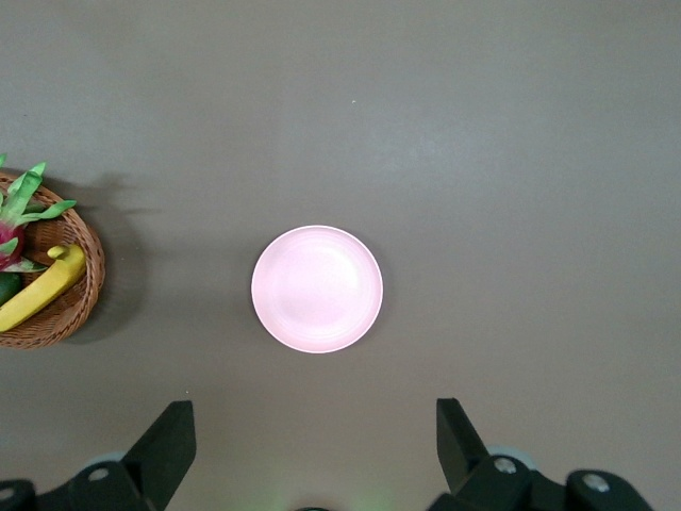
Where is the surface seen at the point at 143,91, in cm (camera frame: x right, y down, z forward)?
(-29.4, -24.4, 60.1)

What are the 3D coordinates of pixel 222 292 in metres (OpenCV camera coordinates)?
(-0.188, 0.055, 0.646)

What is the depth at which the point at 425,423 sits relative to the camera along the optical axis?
67.9 cm

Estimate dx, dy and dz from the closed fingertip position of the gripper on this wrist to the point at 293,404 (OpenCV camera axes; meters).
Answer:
(-0.071, 0.181, 0.511)

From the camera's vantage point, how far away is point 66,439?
0.686 meters

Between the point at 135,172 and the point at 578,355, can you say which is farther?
the point at 578,355

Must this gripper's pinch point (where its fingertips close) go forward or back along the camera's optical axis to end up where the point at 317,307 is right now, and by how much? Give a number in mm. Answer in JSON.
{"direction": "forward", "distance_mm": 477}

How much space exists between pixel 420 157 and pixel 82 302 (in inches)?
20.94

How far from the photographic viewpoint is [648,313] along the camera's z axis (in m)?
0.650

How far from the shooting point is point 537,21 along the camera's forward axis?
1.919 ft

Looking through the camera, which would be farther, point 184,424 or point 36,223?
point 36,223

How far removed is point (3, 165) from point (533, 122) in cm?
79.8

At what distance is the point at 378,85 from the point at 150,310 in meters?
0.492

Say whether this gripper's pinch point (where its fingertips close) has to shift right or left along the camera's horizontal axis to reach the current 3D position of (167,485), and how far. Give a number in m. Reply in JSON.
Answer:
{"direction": "left", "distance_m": 0.043}

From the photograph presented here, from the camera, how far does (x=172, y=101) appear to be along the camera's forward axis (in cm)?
60.3

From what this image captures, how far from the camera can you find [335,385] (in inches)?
26.38

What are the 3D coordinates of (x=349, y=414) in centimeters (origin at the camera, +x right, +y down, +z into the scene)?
(1.1, 25.9, 67.7)

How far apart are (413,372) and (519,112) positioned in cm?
43.0

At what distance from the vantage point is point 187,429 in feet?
0.473

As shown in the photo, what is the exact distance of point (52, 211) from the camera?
543 millimetres

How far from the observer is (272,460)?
2.264ft

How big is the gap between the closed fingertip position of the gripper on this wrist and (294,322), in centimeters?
48.5

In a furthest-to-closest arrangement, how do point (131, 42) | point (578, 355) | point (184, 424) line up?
1. point (578, 355)
2. point (131, 42)
3. point (184, 424)

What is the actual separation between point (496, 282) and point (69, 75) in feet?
2.335

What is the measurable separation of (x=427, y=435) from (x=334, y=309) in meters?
0.269

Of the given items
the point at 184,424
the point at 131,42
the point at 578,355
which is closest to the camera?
the point at 184,424
